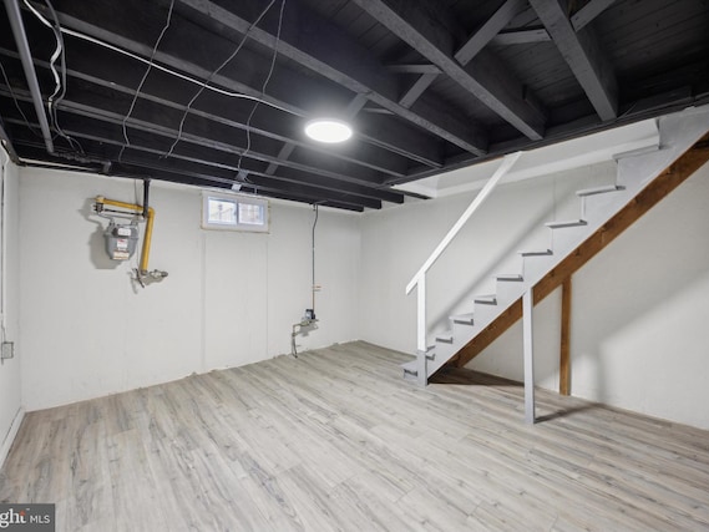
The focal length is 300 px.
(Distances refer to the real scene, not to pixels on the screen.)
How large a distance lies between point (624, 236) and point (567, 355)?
1248mm

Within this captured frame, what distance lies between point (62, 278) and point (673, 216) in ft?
17.9

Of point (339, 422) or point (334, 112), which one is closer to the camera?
point (334, 112)

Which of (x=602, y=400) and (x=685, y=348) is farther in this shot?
(x=602, y=400)

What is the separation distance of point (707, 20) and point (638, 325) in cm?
224

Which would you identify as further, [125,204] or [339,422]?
[125,204]

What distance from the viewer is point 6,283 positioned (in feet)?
7.91

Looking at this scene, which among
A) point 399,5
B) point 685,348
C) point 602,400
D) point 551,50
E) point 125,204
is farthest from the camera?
point 125,204

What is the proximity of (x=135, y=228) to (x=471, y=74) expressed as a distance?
3.35 metres

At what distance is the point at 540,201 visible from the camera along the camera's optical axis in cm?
312

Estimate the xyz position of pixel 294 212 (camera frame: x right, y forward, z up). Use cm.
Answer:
(-89, 463, 81)

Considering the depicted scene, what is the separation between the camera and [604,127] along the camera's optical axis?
199 cm

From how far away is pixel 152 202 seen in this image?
3.50m

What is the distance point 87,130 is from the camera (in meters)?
2.26

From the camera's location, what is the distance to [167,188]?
3597 mm

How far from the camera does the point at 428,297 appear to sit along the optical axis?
4237 millimetres

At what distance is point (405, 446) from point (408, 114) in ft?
7.60

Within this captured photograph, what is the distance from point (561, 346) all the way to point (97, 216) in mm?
4848

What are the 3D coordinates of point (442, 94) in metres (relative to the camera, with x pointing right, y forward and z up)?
(0.61, 2.05, 1.18)

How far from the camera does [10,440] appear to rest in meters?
2.35

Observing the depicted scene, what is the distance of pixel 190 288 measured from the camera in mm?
3753

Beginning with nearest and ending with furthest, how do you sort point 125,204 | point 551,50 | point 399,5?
point 399,5
point 551,50
point 125,204

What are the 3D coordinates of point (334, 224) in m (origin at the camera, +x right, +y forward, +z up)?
(-0.32, 5.07, 0.68)
